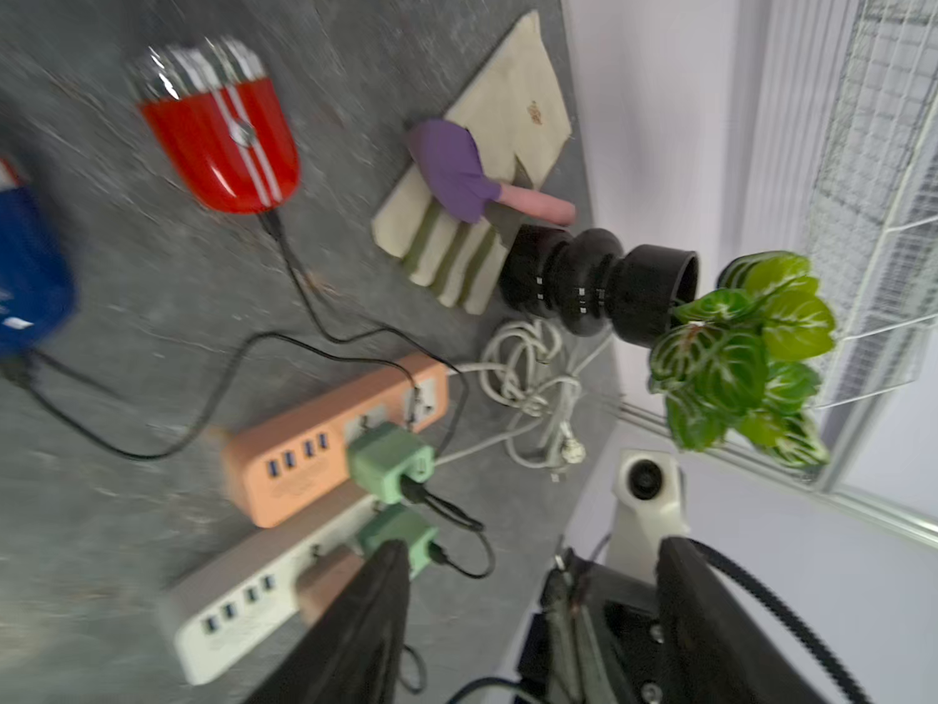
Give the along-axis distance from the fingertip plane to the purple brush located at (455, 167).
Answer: 29.8 centimetres from the fingertips.
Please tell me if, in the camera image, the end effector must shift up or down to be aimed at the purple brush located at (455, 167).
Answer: Head up to aim at the purple brush located at (455, 167).
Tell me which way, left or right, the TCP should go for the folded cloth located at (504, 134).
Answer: Confirmed: left.
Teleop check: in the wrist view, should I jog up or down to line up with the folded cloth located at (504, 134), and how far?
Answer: I'd say 5.9 centimetres up.
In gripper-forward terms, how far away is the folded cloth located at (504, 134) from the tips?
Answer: Estimated 35.0 centimetres.
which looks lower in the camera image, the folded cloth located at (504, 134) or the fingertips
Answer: The fingertips are lower in the camera image.
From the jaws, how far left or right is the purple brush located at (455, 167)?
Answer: Roughly 5.6 centimetres left for the purple brush located at (455, 167).
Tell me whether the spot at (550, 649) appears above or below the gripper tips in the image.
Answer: The spot at (550, 649) appears below the gripper tips in the image.
